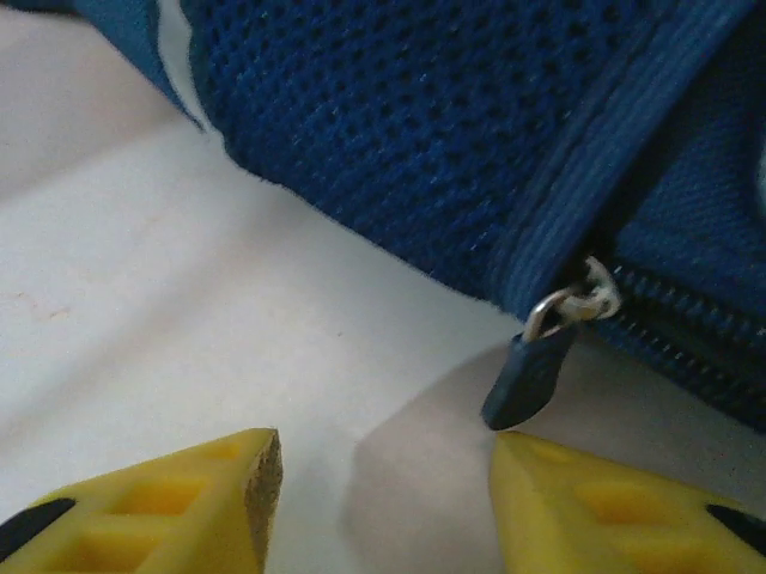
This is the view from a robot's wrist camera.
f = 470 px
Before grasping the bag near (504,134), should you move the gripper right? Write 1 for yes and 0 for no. 1
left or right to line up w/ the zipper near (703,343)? right
